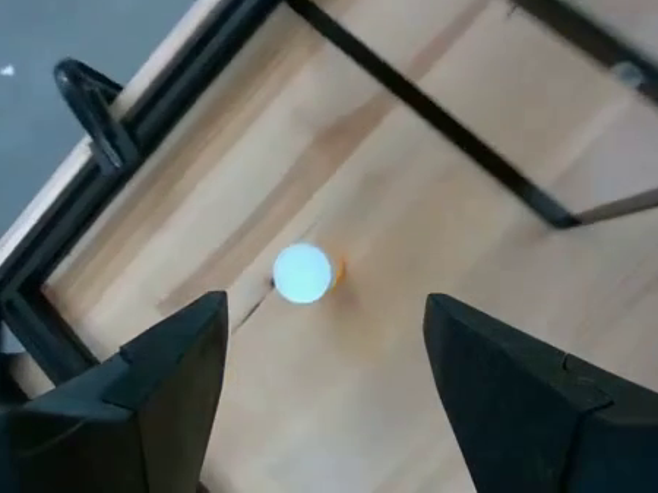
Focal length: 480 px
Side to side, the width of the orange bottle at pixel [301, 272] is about 2.7 cm.
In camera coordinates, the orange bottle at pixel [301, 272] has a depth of 20.6 cm.
